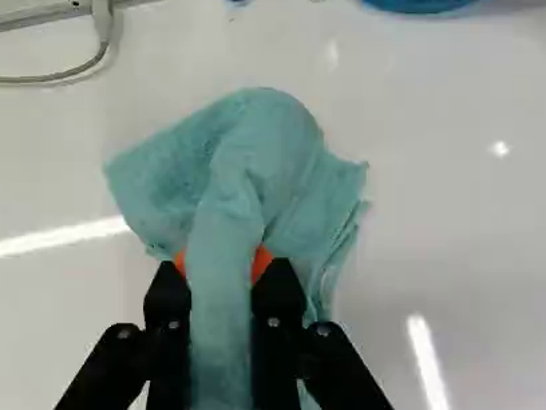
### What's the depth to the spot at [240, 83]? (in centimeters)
23 cm

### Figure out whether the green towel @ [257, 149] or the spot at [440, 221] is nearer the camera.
the green towel @ [257, 149]

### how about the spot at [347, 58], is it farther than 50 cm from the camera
no

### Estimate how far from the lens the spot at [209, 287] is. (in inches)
4 in

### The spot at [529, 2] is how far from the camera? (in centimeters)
26 cm

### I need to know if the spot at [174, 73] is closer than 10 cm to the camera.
no

